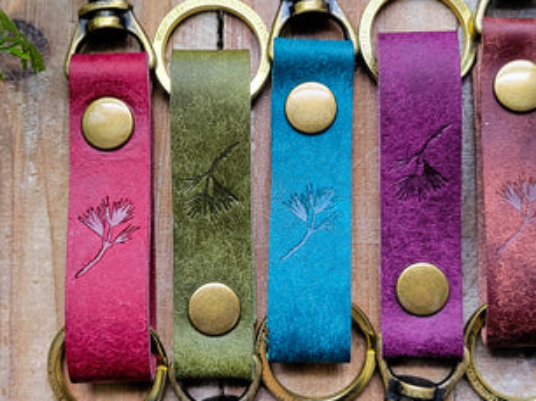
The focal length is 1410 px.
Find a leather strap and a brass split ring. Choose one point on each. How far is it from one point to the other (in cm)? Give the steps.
Leather strap: pixel (111, 228), depth ≈ 38.1 cm
Brass split ring: pixel (535, 400), depth ≈ 38.1 cm
Gap across the image ≈ 12.4 cm
Depth gap = 38.1 - 38.1 = 0.0 cm
Total distance = sqrt(gap across the image^2 + depth gap^2) = sqrt(12.4^2 + 0.0^2) = 12.4 cm
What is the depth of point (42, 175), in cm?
39.2
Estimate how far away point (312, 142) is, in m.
0.381
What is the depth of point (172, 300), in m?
0.386
